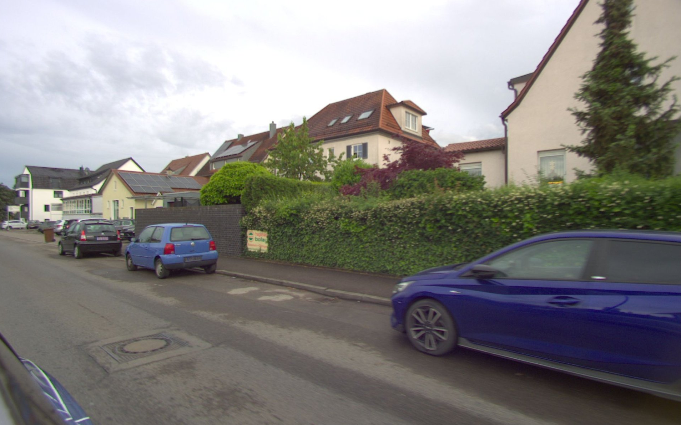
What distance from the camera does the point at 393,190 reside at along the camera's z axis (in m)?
10.4

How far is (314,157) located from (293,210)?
1342cm

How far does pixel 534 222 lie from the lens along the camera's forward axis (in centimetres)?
659

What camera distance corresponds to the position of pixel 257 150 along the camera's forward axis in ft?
140

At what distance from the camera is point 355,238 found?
9400 millimetres

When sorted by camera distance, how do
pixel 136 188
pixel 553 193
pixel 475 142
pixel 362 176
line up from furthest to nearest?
pixel 136 188
pixel 475 142
pixel 362 176
pixel 553 193

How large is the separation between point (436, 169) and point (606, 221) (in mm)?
4468

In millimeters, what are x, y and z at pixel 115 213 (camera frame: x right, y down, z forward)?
(-24342, 75, 38124)

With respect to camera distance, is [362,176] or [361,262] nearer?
[361,262]

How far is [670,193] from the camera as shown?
5.41 meters

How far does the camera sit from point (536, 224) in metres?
6.54

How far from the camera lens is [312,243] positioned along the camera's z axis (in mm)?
10560

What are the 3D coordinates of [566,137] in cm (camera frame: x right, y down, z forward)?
(843, -271, 1340)

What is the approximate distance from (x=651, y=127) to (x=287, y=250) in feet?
30.5

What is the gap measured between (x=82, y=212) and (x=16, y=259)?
35.8m

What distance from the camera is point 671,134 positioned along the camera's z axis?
7.25 metres

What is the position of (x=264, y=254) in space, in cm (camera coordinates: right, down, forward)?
(-257, 139, 1204)

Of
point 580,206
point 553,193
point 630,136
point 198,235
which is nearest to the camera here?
point 580,206

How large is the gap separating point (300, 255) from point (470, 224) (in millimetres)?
5257

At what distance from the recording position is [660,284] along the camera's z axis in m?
2.83

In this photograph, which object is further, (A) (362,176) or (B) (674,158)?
(A) (362,176)

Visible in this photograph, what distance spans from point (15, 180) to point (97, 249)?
8173 cm

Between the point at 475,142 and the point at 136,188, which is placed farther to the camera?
the point at 136,188
